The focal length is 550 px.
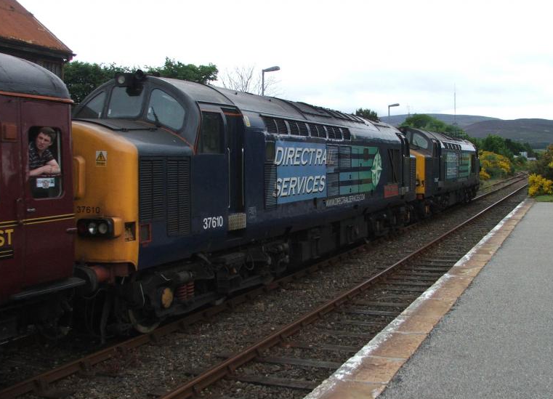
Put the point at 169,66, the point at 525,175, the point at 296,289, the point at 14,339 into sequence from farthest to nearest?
the point at 525,175, the point at 169,66, the point at 296,289, the point at 14,339

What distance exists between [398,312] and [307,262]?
4276 millimetres

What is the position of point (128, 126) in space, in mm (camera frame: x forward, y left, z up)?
(6383, 1717, 846)

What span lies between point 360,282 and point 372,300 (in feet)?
3.96

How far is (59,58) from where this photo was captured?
18.7 meters

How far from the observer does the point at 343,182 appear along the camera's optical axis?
36.6 feet

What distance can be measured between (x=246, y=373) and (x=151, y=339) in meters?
1.50

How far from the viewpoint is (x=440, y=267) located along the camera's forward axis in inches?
446

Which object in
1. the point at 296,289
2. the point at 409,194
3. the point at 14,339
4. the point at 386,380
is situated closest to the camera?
the point at 386,380

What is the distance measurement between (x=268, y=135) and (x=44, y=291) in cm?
434

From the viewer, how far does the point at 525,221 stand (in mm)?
18111

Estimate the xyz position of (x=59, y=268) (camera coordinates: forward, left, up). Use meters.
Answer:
(5.09, 2.01, -0.64)

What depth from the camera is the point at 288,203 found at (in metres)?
9.05

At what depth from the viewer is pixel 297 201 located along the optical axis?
30.7ft

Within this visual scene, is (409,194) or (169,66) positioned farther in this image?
(169,66)

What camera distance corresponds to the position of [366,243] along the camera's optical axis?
14.2 meters

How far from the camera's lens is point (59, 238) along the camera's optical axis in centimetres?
508

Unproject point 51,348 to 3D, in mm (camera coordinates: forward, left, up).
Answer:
(6354, 2600, -1720)

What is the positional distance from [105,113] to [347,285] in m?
5.18

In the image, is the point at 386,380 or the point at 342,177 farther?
the point at 342,177

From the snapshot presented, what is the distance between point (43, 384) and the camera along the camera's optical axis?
5.12m

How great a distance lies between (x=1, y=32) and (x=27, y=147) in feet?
46.8

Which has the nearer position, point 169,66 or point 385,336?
point 385,336
